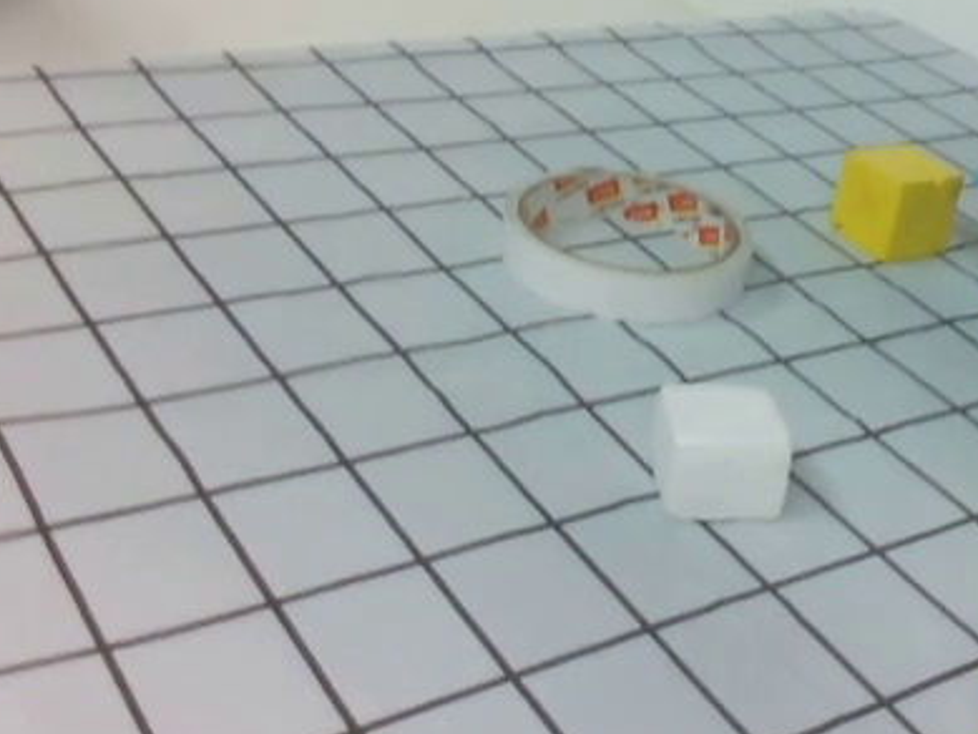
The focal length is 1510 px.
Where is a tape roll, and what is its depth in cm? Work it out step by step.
Location: (554, 207)
Endpoints: (505, 228), (749, 265)
Size in pixels = √((749 - 505)² + (265 - 228)²) = 247 px
Actual size ≈ 8.9 cm
Distance = focal length · actual size / size in pixels = 1510 · 8.9 / 247 = 54.4 cm
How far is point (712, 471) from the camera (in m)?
0.43
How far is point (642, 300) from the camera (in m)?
0.53
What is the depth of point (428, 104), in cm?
67.6
